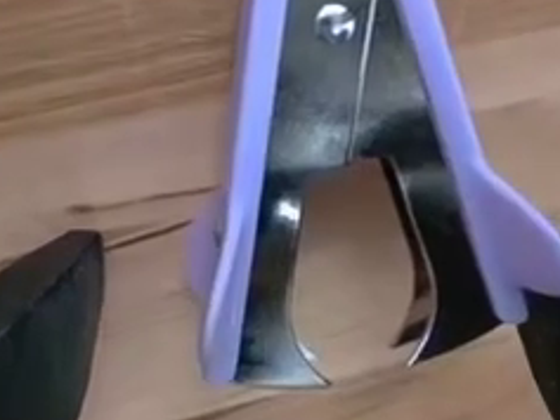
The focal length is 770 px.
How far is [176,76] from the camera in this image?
9.7cm

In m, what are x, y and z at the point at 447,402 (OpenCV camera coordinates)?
(0.029, 0.033, 0.137)

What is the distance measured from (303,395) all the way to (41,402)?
0.180ft

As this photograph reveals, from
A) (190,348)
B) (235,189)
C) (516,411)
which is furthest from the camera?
(516,411)

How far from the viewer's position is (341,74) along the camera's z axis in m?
0.10

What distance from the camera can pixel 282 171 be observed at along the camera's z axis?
100 mm

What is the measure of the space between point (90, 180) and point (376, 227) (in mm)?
40

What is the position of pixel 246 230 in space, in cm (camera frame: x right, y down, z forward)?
(-0.4, 0.2, 9.7)

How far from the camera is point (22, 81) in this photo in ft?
0.30

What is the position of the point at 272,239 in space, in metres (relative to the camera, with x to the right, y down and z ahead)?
(-0.001, 0.004, 0.103)

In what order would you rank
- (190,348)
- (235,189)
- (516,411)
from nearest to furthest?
(235,189), (190,348), (516,411)

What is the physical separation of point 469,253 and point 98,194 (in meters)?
0.05

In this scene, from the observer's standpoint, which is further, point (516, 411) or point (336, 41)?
point (516, 411)

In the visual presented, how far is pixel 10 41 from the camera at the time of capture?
90 mm

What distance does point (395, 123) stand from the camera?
100 mm

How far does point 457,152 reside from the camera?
0.10m

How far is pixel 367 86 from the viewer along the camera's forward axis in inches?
3.84

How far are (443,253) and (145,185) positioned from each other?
1.64 inches

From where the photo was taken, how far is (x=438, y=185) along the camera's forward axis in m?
0.10

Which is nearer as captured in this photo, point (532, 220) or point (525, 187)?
point (532, 220)

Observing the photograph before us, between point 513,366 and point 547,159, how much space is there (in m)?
0.04

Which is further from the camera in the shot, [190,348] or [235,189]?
[190,348]
